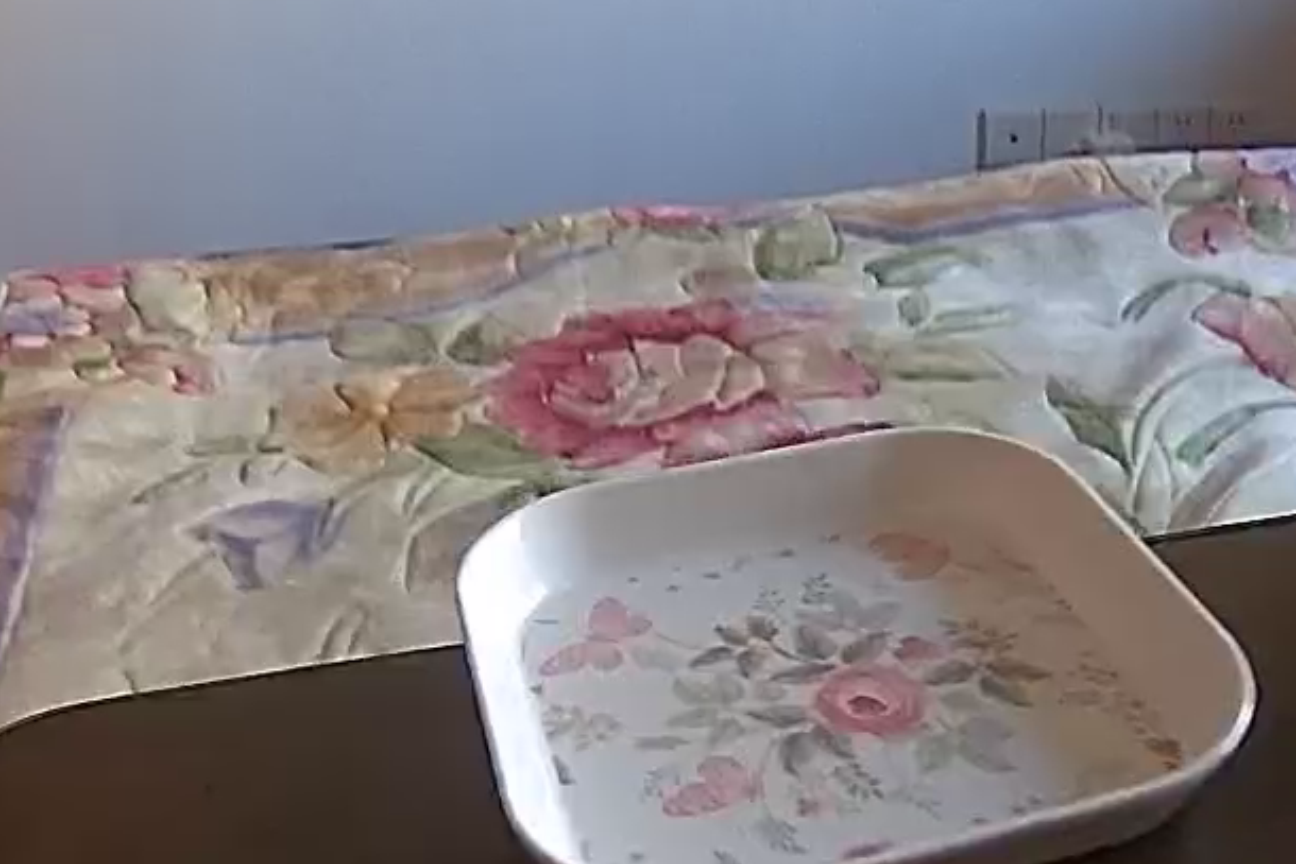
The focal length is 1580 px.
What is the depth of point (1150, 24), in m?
2.029
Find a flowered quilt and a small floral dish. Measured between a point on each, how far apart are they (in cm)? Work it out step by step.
Flowered quilt: at (130, 478), depth ≈ 95.0 cm
Small floral dish: at (825, 678), depth ≈ 33.3 cm
Difference in the image plane ≈ 45.3 cm
Depth difference = 95.0 − 33.3 = 61.7 cm
Straight-line distance = √(difference in the image plane² + depth difference²) = √(45.3² + 61.7²) = 76.5 cm
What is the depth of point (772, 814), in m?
0.298
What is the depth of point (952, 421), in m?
1.016
